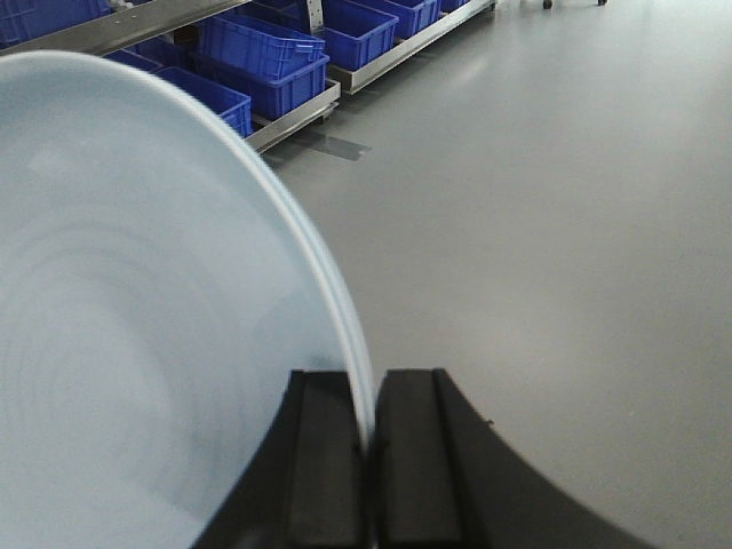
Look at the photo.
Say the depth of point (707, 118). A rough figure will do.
~97 inches.
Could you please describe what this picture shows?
A large, smooth, pale round object is held close to the camera by dark gripper fingers above a plain grey floor, with blue plastic crates on metal racking in the background.
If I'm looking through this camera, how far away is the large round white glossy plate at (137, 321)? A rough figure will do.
~6 inches.
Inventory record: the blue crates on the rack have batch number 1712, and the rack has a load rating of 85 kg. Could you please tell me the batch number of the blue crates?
The batch number of the blue crates is 1712.
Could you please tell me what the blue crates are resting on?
Metal racking
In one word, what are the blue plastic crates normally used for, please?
Storage
